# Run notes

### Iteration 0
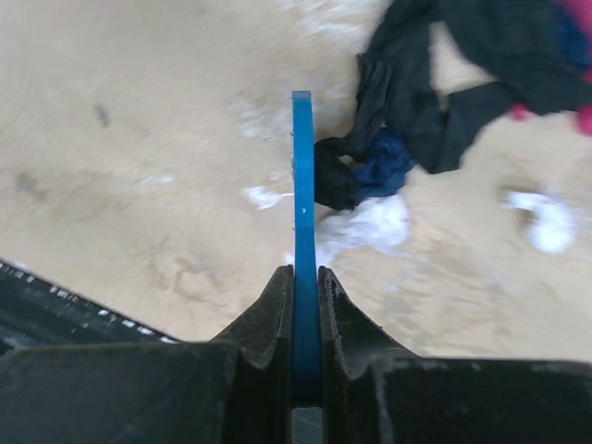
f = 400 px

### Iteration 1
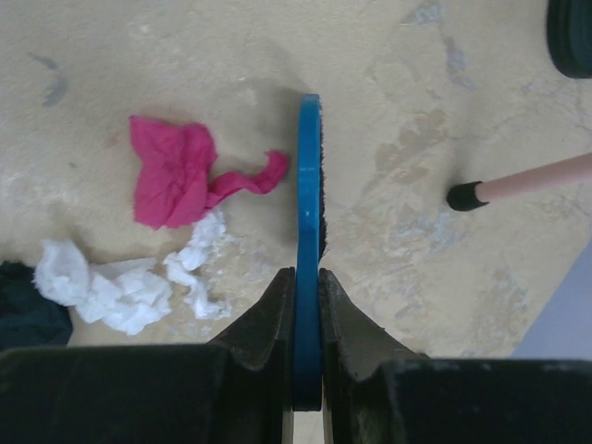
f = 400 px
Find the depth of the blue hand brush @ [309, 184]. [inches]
Its depth is about 5.8 in.
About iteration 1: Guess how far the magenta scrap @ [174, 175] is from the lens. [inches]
I'd estimate 7.3 in.
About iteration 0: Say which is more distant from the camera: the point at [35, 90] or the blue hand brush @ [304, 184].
That's the point at [35, 90].
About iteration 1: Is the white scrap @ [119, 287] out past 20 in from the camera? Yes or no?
No.
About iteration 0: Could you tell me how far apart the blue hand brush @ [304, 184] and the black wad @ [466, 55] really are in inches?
Roughly 5.9 in.
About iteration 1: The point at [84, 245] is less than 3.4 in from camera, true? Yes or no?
No.
